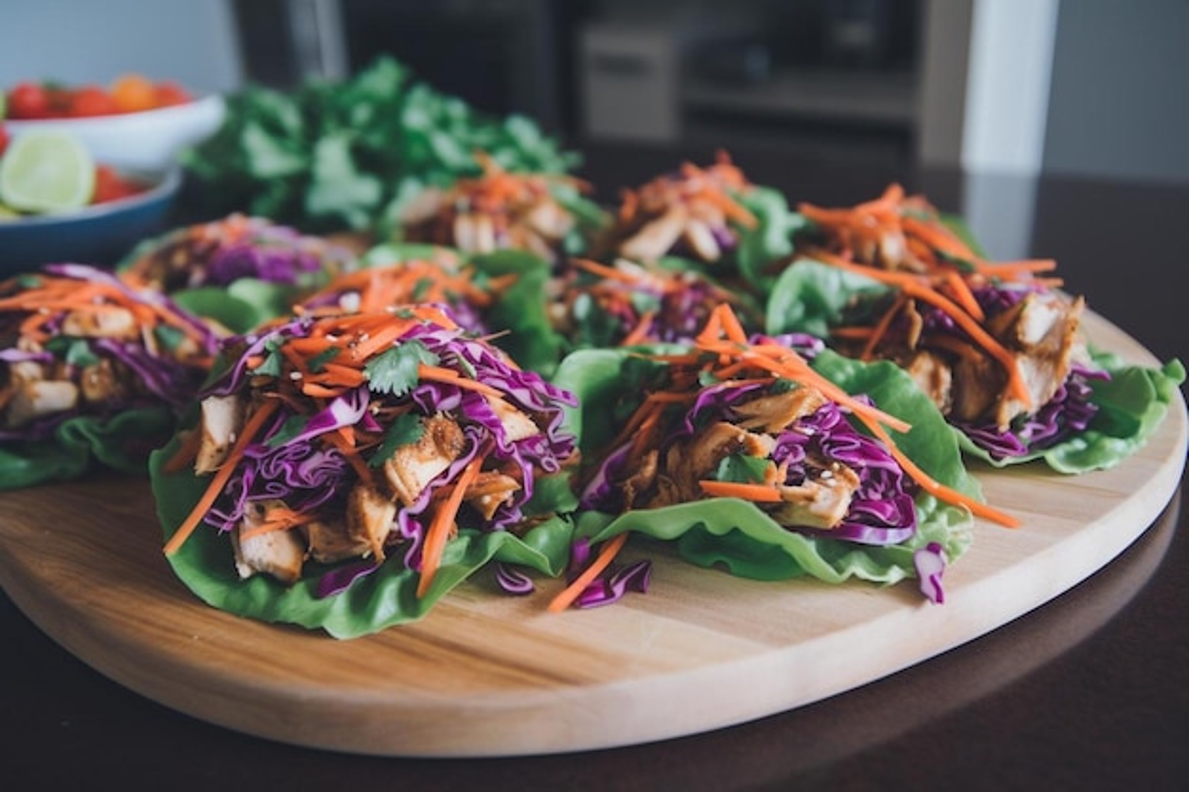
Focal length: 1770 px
> Work out how far the lettuce leaf cup near [768, 462] is from the green lettuce leaf near [365, 591]. No need to be exact.
About 0.12 metres
> the depth at the lettuce leaf cup near [768, 462]? No need to be exact.
About 0.49 metres
> Find the distance between the green lettuce leaf near [365, 591] and the camera. No need to be exact.
About 0.48 metres
